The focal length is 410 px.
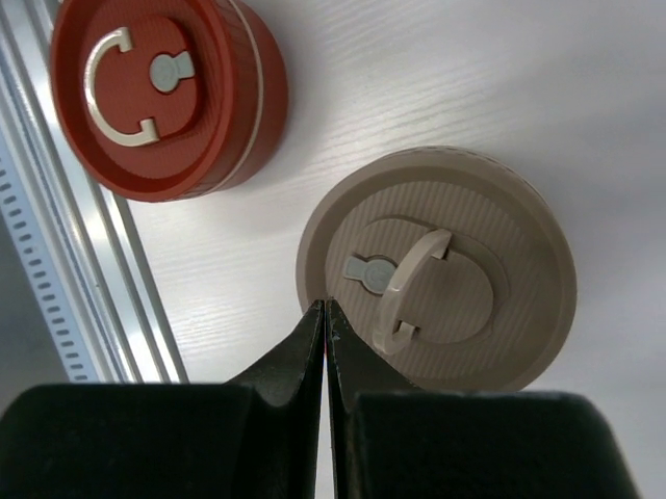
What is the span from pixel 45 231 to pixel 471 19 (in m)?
0.346

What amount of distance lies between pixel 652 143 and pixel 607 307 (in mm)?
80

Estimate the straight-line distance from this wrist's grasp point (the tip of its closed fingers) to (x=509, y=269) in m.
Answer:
0.076

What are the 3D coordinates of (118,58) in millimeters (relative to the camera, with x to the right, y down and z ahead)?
(-105, -95, 198)

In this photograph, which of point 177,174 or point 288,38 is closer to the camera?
point 177,174

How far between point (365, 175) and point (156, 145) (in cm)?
11.5

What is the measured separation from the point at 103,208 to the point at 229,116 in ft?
0.605

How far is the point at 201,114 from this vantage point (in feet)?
0.639

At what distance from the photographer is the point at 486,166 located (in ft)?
0.484

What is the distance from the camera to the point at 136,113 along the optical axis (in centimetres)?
20.2

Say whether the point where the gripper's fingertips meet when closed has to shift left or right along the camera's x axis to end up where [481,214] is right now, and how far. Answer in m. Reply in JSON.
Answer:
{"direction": "right", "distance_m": 0.062}

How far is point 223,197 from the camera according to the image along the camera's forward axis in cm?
26.9

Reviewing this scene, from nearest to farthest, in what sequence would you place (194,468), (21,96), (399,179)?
(194,468)
(399,179)
(21,96)

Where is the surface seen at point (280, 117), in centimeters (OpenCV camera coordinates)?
(-2.9, -7.5, 22.7)

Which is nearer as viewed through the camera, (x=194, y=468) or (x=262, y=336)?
(x=194, y=468)

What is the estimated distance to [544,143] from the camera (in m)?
0.196

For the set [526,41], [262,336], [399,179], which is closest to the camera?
[399,179]

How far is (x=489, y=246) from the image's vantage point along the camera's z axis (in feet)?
0.531

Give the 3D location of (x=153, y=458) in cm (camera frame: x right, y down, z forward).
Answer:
(-1.4, 1.6, 3.1)

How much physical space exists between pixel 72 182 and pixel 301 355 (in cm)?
30.4

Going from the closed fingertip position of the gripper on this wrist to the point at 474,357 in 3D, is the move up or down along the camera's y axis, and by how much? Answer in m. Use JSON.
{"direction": "down", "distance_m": 0.025}

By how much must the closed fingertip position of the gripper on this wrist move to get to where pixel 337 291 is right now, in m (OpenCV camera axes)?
(0.006, -0.002, 0.039)

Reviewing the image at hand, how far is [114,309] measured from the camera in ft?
1.089

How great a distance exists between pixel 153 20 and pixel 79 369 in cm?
31.2

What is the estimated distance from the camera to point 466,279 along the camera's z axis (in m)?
0.164

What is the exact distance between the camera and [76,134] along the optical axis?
219 millimetres

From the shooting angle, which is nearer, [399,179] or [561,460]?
[561,460]
